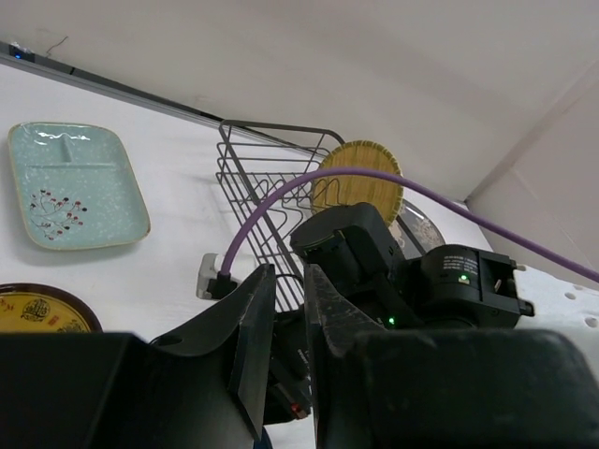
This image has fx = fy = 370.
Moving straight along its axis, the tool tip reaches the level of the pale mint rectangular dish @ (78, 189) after 26 centimeters.
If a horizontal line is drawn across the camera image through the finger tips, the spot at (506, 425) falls below it.
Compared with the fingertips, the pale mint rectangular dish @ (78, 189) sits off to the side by 29 centimeters left.
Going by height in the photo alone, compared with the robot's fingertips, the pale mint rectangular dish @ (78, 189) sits higher.
